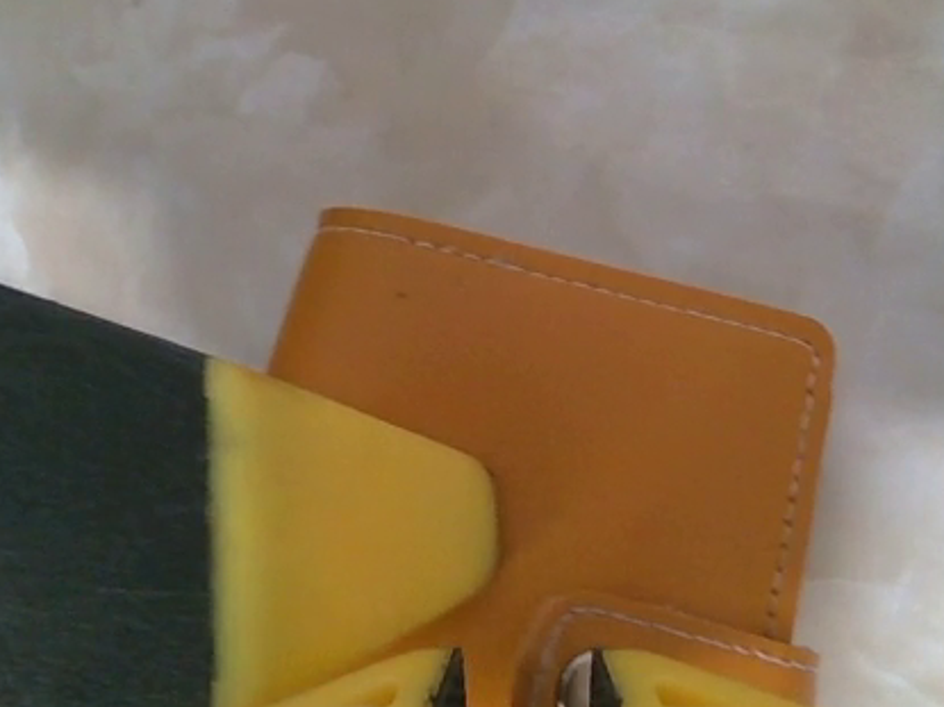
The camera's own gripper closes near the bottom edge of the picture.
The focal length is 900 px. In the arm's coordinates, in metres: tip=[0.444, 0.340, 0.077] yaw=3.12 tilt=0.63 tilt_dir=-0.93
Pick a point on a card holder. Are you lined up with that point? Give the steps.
Card holder: pixel (615, 426)
Going straight down, the gripper lands at: (573, 658)
Gap right in the image ≈ 0.003 m
Gap up in the image ≈ 0.027 m
Image right, in the arm's axes = (cos(yaw), sin(yaw)) = (cos(3.12), sin(3.12)) = (-1.000, 0.022)
Image up, in the arm's axes = (-sin(yaw), cos(yaw)) = (-0.022, -1.000)
Move = gap right * image right + gap up * image up = 0.003 * (-1.000, 0.022) + 0.027 * (-0.022, -1.000) = (-0.004, -0.027) m
Target = tip + move = (0.444, 0.340) + (-0.004, -0.027) = (0.440, 0.313) m
Length of the move = sqrt((-0.004)^2 + (-0.027)^2) = 0.027 m
Lined up (within 0.02 m)? 0.027 >= 0.02, so no
